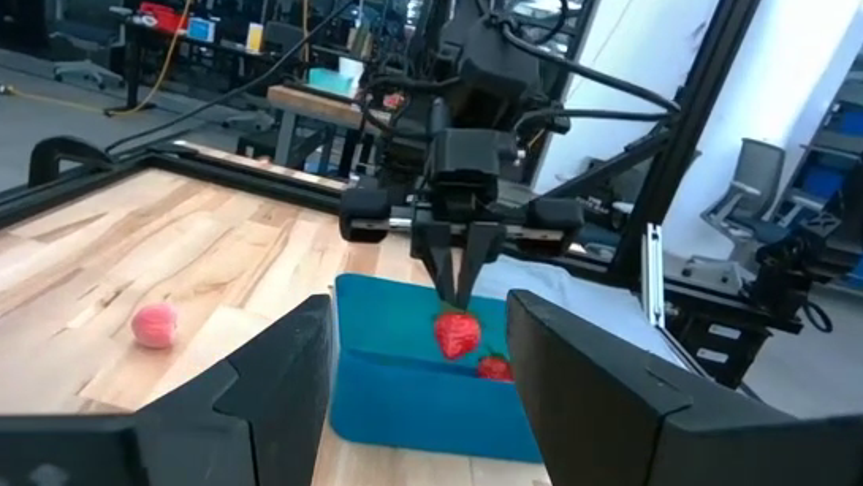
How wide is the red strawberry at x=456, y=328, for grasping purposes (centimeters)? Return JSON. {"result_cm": 3.1}
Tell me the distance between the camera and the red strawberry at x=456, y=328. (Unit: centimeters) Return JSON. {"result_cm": 36.1}
